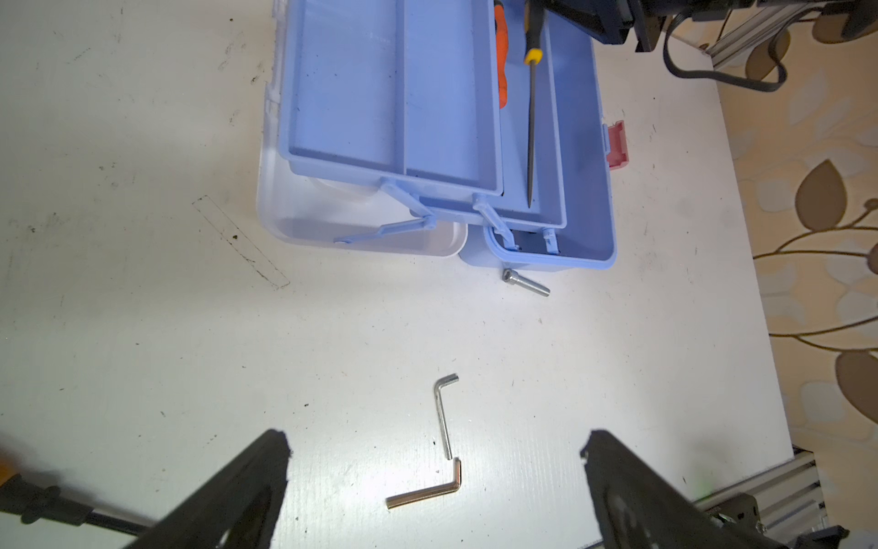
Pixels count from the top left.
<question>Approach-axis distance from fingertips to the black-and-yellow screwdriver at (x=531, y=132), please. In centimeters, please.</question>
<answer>23.7</answer>
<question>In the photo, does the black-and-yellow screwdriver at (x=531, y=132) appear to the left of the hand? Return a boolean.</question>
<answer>False</answer>
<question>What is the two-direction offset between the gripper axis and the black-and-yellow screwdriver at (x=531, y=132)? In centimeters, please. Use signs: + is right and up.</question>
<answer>8.8, 7.0</answer>
